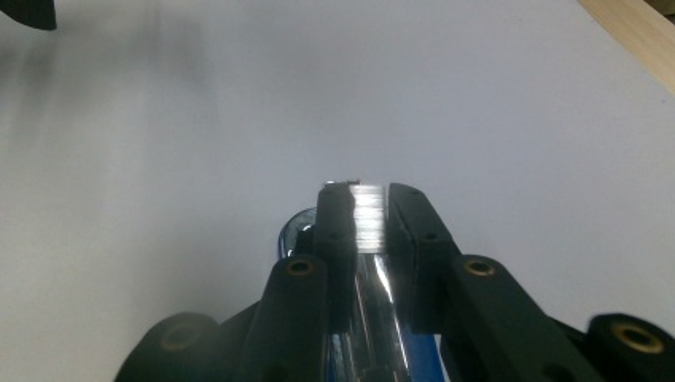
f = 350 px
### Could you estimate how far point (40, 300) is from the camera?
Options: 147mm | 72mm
147mm

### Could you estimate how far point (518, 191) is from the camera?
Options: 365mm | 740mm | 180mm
180mm

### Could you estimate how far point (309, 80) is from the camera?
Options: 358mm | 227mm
227mm

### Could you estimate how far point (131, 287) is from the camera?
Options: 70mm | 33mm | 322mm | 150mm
150mm

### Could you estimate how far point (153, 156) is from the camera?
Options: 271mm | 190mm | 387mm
190mm

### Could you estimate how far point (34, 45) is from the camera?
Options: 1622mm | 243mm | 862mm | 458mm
243mm

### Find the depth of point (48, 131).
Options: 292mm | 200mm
200mm

